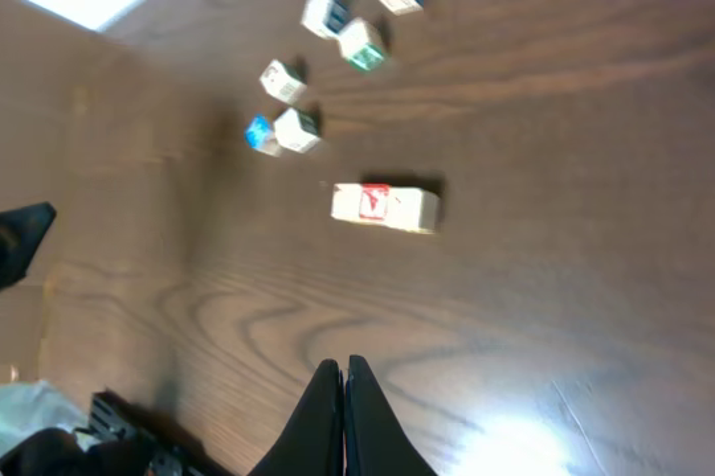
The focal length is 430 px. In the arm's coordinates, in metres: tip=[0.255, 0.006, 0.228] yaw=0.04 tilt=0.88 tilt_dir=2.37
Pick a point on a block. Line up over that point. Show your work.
Block: at (370, 204)
Spot straight below the gripper: (574, 339)
Error right in the image ~ -0.140 m
Error up in the image ~ 0.106 m
Image right, in the arm's axes = (cos(yaw), sin(yaw)) = (cos(0.04), sin(0.04)) = (0.999, 0.040)
Image up, in the arm's axes = (-sin(yaw), cos(yaw)) = (-0.040, 0.999)
Move = error right * image right + error up * image up = -0.140 * (0.999, 0.040) + 0.106 * (-0.040, 0.999) = (-0.144, 0.100) m
Target = tip + move = (0.255, 0.006) + (-0.144, 0.100) = (0.111, 0.106) m
Distance to move = sqrt((-0.144)**2 + 0.100**2) = 0.175 m
Lined up to begin with (within 0.02 m)? 0.175 >= 0.02, so no
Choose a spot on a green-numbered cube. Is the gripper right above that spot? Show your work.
Green-numbered cube: at (360, 44)
Spot straight below the gripper: (574, 339)
Error right in the image ~ -0.147 m
Error up in the image ~ 0.256 m
Image right, in the arm's axes = (cos(yaw), sin(yaw)) = (cos(0.04), sin(0.04)) = (0.999, 0.040)
Image up, in the arm's axes = (-sin(yaw), cos(yaw)) = (-0.040, 0.999)
Move = error right * image right + error up * image up = -0.147 * (0.999, 0.040) + 0.256 * (-0.040, 0.999) = (-0.157, 0.250) m
Target = tip + move = (0.255, 0.006) + (-0.157, 0.250) = (0.098, 0.256) m
Distance to move = sqrt((-0.157)**2 + 0.250**2) = 0.295 m
Lined up (within 0.02 m)? 0.295 >= 0.02, so no
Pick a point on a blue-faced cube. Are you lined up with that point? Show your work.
Blue-faced cube: at (261, 138)
Spot straight below the gripper: (574, 339)
Error right in the image ~ -0.284 m
Error up in the image ~ 0.203 m
Image right, in the arm's axes = (cos(yaw), sin(yaw)) = (cos(0.04), sin(0.04)) = (0.999, 0.040)
Image up, in the arm's axes = (-sin(yaw), cos(yaw)) = (-0.040, 0.999)
Move = error right * image right + error up * image up = -0.284 * (0.999, 0.040) + 0.203 * (-0.040, 0.999) = (-0.292, 0.191) m
Target = tip + move = (0.255, 0.006) + (-0.292, 0.191) = (-0.037, 0.197) m
Distance to move = sqrt((-0.292)**2 + 0.191**2) = 0.349 m
Lined up (within 0.02 m)? 0.349 >= 0.02, so no
